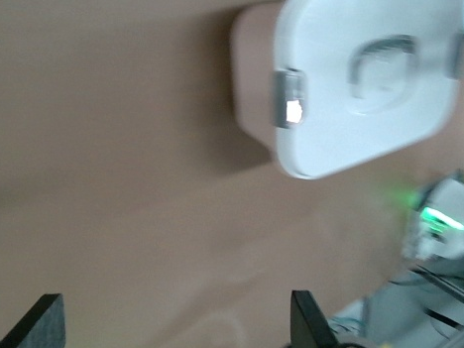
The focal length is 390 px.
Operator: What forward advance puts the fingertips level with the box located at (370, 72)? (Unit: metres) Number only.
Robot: 0.330
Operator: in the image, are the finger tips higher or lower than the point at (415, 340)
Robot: higher
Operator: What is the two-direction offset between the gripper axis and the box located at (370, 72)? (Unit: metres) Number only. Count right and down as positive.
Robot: 0.218, -0.137
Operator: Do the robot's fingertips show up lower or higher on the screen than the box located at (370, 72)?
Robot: lower
